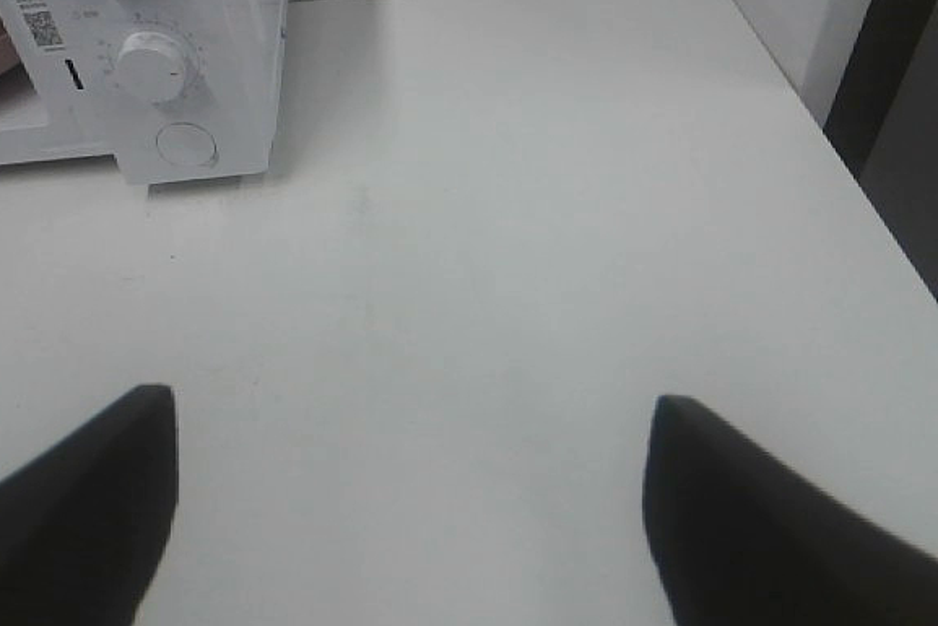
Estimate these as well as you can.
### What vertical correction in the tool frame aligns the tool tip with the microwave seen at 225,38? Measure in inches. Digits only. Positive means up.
+0.5

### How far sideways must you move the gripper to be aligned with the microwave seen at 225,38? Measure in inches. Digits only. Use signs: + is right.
-3.9

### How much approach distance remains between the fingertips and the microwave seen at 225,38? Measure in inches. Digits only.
14.1

